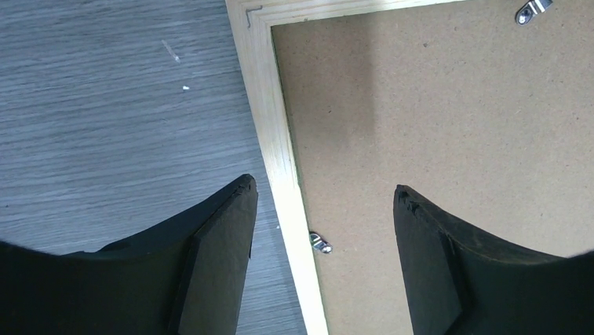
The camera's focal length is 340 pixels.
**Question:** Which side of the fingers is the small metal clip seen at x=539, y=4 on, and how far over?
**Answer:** Right: 9.7 cm

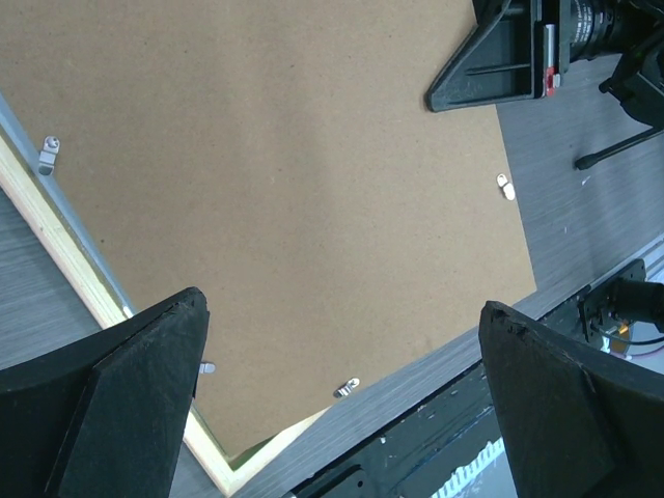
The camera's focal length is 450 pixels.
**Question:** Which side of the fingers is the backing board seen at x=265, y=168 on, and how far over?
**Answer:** Left: 5.9 cm

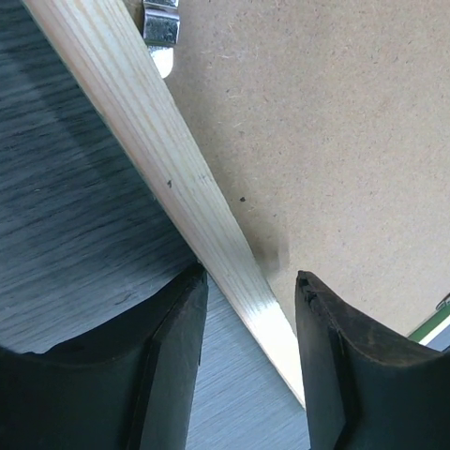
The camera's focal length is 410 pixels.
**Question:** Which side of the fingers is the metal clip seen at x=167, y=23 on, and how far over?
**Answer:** Left: 1.7 cm

